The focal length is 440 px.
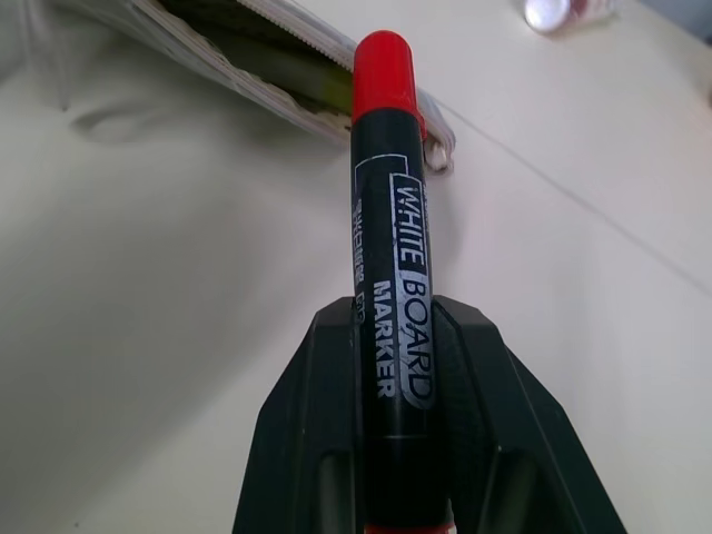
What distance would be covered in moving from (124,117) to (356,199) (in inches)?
6.37

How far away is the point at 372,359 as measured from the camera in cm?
8.0

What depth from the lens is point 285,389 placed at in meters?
0.067

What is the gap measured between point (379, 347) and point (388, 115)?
0.056m

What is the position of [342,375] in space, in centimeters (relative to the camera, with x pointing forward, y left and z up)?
(6.4, 0.1, -1.6)

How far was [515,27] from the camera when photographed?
375mm

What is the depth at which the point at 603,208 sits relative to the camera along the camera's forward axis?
29.1 centimetres

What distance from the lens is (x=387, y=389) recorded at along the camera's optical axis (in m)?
0.076

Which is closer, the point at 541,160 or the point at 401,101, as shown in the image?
the point at 401,101

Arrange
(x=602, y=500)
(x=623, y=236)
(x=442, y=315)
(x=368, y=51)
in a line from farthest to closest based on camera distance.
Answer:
(x=623, y=236), (x=368, y=51), (x=442, y=315), (x=602, y=500)

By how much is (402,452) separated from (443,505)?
1.1 cm

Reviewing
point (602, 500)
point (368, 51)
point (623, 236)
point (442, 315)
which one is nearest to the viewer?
point (602, 500)

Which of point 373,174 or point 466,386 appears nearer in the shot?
point 466,386

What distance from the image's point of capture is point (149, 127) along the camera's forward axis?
0.208m

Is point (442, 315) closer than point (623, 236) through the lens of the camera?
Yes

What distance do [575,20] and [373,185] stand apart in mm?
438

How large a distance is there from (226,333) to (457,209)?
0.144 metres

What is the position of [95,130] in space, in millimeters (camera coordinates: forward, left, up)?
(198, 116, 62)

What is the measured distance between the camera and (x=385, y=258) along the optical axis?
0.088m

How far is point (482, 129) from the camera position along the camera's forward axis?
291 mm

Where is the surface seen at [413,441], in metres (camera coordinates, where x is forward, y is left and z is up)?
(0.073, -0.010, -0.029)

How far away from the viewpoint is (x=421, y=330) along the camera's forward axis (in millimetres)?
81
